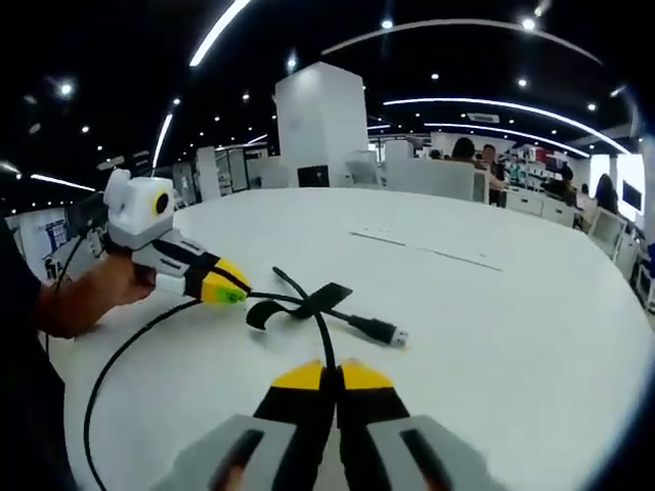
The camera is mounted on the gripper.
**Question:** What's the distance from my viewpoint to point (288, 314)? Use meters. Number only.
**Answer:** 0.218

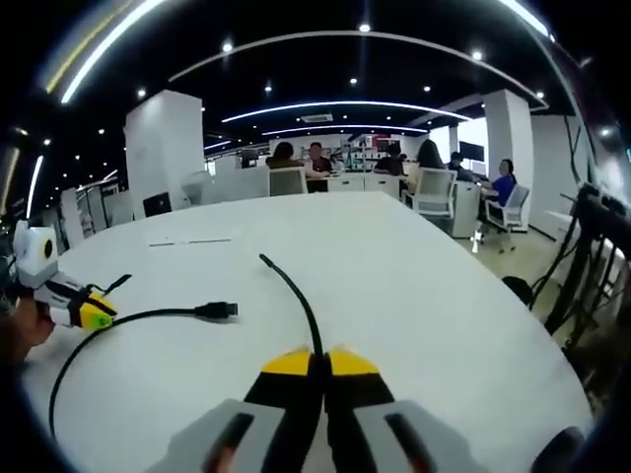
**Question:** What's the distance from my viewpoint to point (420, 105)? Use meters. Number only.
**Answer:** 4.118

